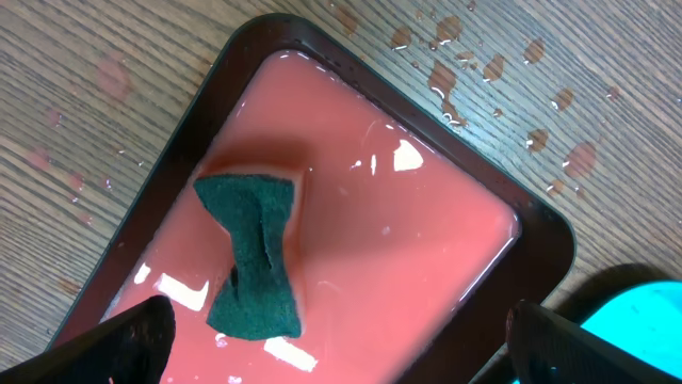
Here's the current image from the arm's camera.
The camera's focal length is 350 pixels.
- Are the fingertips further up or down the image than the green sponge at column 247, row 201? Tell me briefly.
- In the image, the fingertips appear further down.
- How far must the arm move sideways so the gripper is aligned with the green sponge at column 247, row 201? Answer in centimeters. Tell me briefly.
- Something like 4.4 cm left.
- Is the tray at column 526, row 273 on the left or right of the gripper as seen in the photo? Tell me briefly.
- Hmm, right.
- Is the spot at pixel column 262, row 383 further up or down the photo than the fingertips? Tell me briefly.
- The spot at pixel column 262, row 383 is further down in the photo.
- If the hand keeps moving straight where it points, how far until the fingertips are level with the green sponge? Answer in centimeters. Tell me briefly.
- 7.4 cm more.
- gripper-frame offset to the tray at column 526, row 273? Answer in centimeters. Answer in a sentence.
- It's 10.0 cm right, 4.8 cm down and 7.6 cm forward.
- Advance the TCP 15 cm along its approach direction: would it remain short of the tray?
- No.
